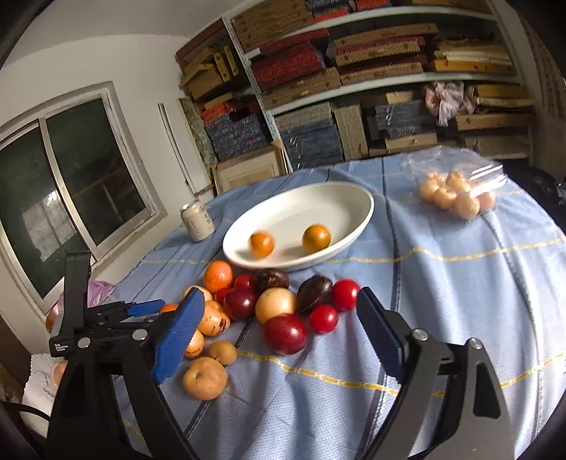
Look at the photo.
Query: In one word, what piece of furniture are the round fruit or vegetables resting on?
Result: Table
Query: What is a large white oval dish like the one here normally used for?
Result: Holding or serving food
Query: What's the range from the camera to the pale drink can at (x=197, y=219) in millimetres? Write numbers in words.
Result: Four hundred seventy-nine millimetres.
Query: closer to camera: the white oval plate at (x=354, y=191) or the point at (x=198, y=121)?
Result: The white oval plate at (x=354, y=191).
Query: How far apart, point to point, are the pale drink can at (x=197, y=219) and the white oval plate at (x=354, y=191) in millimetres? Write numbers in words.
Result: Three hundred forty-five millimetres.
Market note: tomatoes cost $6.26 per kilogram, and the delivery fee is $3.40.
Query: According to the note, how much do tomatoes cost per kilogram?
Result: Tomatoes cost $6.26 per kilogram.
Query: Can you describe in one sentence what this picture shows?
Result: A table covered with a blue cloth holds a pile of red, orange and brown round fruit or vegetables beside a white oval dish, with shelves of boxes behind it and dark gripper parts in the foreground.
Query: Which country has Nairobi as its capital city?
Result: Nairobi is the capital of Kenya.
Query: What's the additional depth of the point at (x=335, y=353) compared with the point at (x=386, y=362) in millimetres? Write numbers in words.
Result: Ninety-nine millimetres.
